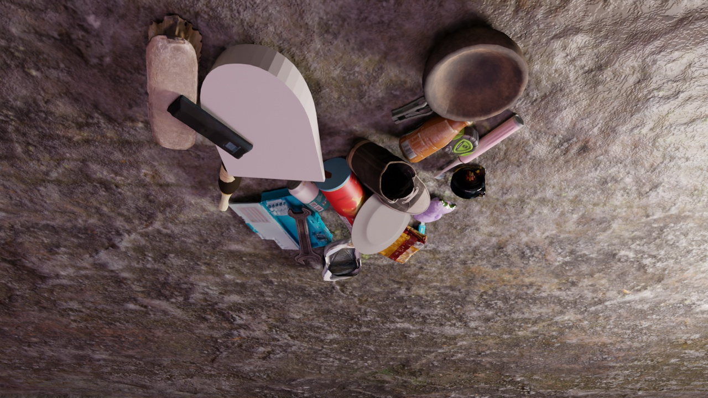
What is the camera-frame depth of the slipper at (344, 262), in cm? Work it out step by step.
Edges: (341, 239), (341, 279)
True span across the view ≈ 10.4 cm
Apparent span = 279 - 239 = 40 px
Focal length ≈ 510 px
Distance = focal length * true span / apparent span = 510 * 10.4 / 40 = 132.6 cm
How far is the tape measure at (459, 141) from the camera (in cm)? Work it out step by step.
Edges: (473, 127), (448, 153)
True span across the view ≈ 7.0 cm
Apparent span = sqrt((473 - 448)^2 + (153 - 127)^2) = 36 px
Distance = focal length * true span / apparent span = 510 * 7.0 / 36 = 99.2 cm
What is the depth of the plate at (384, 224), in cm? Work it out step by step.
Edges: (387, 206), (360, 253)
True span across the view ≈ 12.0 cm
Apparent span = sqrt((387 - 360)^2 + (253 - 206)^2) = 54 px
Distance = focal length * true span / apparent span = 510 * 12.0 / 54 = 113.3 cm
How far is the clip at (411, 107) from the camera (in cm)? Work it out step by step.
Edges: (393, 120), (427, 103)
True span across the view ≈ 7.0 cm
Apparent span = sqrt((427 - 393)^2 + (120 - 103)^2) = 38 px
Distance = focal length * true span / apparent span = 510 * 7.0 / 38 = 93.9 cm
